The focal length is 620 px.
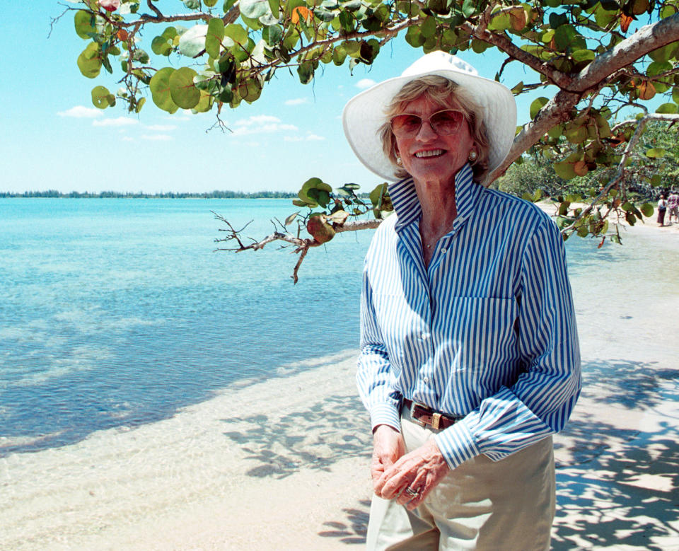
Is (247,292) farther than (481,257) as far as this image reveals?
Yes

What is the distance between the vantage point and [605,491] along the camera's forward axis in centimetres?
401

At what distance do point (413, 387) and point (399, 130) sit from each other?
69cm

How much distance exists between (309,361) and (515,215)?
8.99 metres

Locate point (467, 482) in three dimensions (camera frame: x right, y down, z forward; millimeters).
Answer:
(312, 505, 1509)

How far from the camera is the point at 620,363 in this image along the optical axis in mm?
8312

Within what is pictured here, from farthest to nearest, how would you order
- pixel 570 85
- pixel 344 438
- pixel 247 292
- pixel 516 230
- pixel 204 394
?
pixel 247 292
pixel 204 394
pixel 344 438
pixel 570 85
pixel 516 230

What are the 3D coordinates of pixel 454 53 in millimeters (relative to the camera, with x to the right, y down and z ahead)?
(590, -1141, 3172)

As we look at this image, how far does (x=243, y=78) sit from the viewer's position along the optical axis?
241cm

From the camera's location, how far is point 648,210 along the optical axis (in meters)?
4.24

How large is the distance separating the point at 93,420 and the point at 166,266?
21.9 meters

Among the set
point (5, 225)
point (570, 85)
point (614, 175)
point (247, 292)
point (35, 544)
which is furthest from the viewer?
point (5, 225)

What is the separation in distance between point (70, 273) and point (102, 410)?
779 inches

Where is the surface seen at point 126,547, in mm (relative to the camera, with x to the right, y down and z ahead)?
(-1444, 1845, 4195)

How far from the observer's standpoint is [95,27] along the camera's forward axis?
9.54 feet

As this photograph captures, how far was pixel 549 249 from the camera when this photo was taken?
1.40m

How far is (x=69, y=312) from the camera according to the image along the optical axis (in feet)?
55.1

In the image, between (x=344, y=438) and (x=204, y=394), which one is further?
(x=204, y=394)

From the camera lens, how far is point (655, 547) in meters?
3.04

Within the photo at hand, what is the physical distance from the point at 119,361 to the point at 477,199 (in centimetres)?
1044

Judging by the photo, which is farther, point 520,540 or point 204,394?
point 204,394

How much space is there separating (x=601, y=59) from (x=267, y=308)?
14.3 meters

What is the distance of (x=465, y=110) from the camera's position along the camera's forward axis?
1646mm
